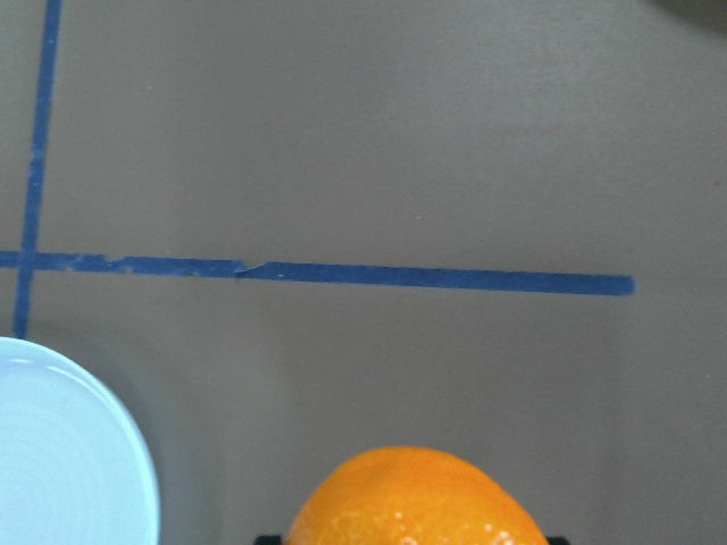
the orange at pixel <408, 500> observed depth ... 14.3 cm
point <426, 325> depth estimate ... 26.7 cm
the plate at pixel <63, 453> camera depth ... 28.1 cm
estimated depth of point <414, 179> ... 27.5 cm
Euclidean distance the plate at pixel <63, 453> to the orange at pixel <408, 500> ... 22.5 cm
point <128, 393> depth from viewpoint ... 28.2 cm
